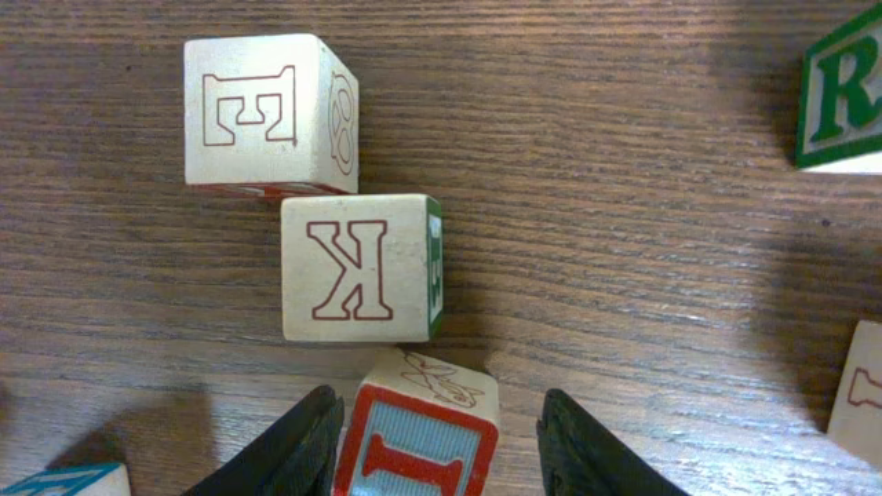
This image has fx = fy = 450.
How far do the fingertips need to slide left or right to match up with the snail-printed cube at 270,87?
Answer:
left: 1.4 in
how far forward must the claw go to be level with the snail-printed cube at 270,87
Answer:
1.0 in
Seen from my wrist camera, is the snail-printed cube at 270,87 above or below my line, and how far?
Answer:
up: 2.5 in
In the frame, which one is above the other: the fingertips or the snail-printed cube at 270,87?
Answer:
the snail-printed cube at 270,87
